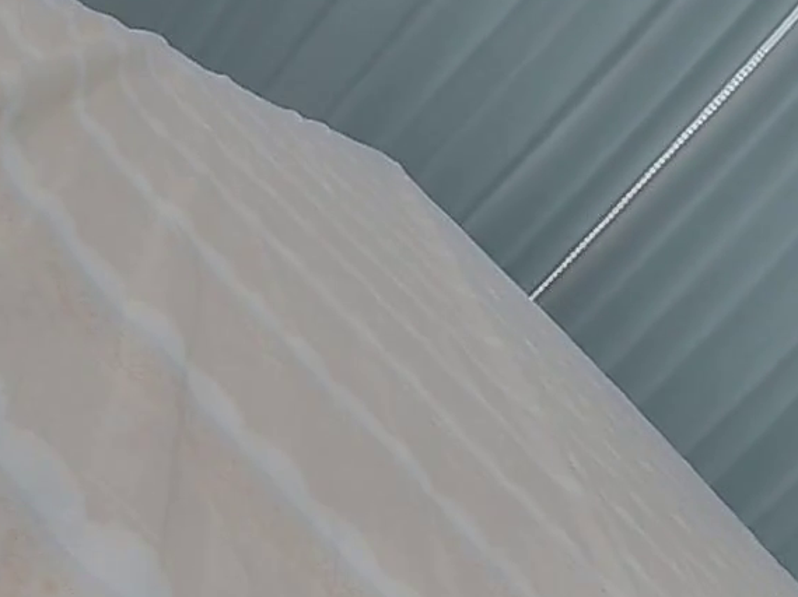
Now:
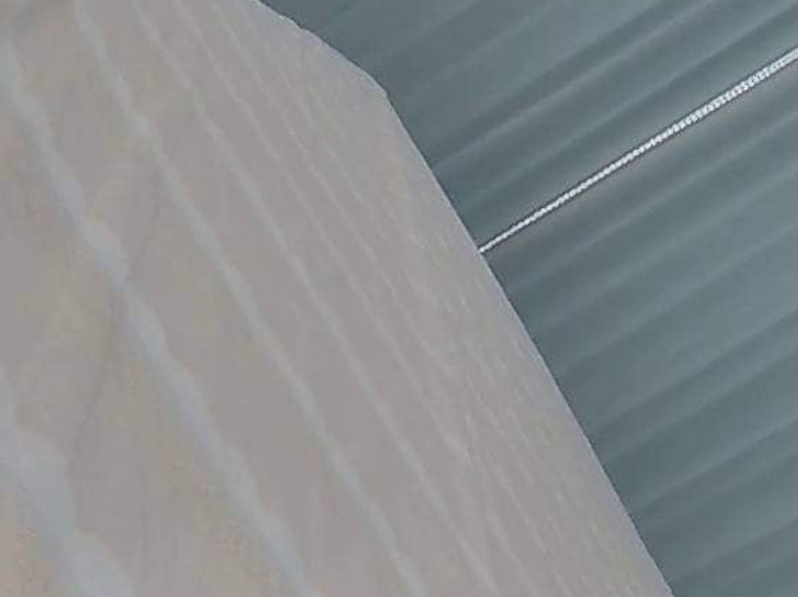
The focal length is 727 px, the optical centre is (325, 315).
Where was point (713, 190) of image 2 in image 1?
[744, 183]
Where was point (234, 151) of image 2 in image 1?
[267, 227]
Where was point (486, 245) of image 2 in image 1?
[535, 292]
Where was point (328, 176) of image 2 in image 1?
[366, 244]
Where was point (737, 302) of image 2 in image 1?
[797, 287]
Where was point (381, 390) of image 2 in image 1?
[477, 440]
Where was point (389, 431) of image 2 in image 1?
[498, 479]
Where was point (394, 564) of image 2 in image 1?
out of view
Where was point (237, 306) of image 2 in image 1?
[308, 373]
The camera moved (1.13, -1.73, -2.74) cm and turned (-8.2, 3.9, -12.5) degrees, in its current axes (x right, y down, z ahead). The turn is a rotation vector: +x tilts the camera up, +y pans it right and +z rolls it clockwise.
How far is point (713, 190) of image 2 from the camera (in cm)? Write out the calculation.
In image 1: (744, 183)
Lens distortion: too large to triangulate
Depth by eye ≈ 122.5 cm
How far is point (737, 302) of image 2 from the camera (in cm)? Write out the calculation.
In image 1: (797, 287)
Lens distortion: too large to triangulate
Depth by eye ≈ 123.0 cm
